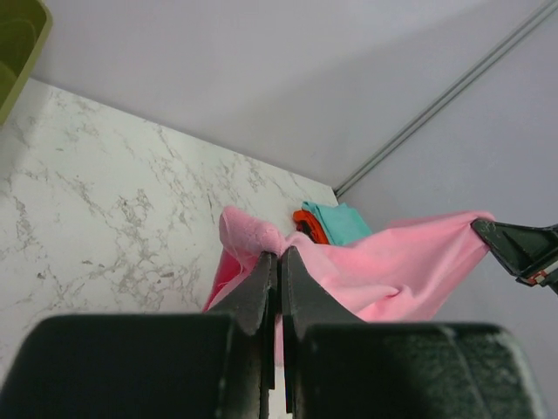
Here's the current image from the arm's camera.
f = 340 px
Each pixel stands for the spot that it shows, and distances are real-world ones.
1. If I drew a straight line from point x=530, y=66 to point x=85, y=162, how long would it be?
Approximately 1050 mm
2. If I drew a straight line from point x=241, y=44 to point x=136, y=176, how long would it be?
Approximately 352 mm
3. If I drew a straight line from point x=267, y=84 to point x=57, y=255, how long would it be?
Approximately 568 mm
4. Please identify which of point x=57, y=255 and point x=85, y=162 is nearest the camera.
Point x=57, y=255
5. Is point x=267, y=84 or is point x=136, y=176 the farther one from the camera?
Point x=267, y=84
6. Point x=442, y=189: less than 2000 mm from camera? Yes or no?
Yes
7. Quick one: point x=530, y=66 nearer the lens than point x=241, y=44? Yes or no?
No
